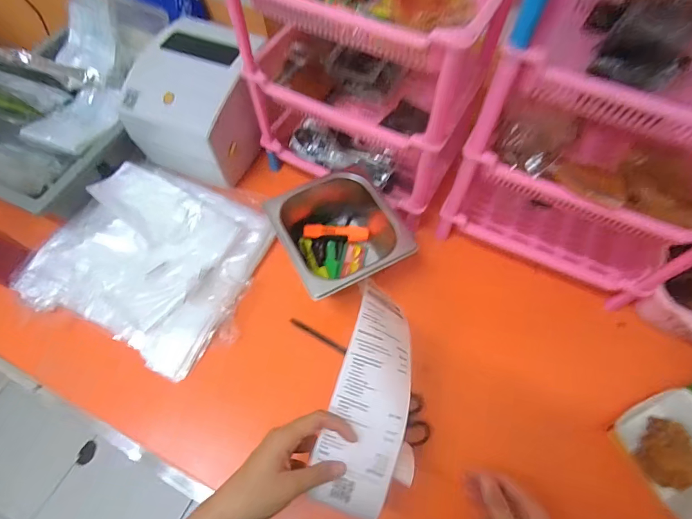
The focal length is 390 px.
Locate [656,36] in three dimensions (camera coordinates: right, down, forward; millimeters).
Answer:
(315, -227, 398)

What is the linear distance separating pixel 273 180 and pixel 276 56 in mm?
212

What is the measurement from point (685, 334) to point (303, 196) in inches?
22.33

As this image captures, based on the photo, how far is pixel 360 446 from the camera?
1.274ft

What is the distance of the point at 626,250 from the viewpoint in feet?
1.981

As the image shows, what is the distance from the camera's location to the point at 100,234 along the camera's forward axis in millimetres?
623

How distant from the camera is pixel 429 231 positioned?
2.215 feet

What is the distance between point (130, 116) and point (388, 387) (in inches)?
21.49

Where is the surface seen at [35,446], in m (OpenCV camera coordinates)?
(-1.150, 0.695, 1.455)

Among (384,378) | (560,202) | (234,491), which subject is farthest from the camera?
(560,202)

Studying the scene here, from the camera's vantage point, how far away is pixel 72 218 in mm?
630

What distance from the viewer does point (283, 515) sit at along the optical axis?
0.571 m

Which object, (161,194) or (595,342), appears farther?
(161,194)

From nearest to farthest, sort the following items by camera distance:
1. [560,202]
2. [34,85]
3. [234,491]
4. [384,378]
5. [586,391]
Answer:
1. [234,491]
2. [384,378]
3. [560,202]
4. [586,391]
5. [34,85]

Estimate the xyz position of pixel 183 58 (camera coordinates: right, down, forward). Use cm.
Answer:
(-23.1, -28.7, 55.9)

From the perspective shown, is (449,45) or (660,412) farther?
(660,412)

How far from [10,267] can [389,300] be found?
1.867 feet

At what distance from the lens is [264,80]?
21.06 inches

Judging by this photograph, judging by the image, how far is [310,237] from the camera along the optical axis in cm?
63.1

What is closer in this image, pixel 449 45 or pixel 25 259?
pixel 449 45

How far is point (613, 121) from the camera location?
15.00 inches

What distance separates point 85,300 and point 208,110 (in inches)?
13.54

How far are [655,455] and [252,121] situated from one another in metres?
0.724
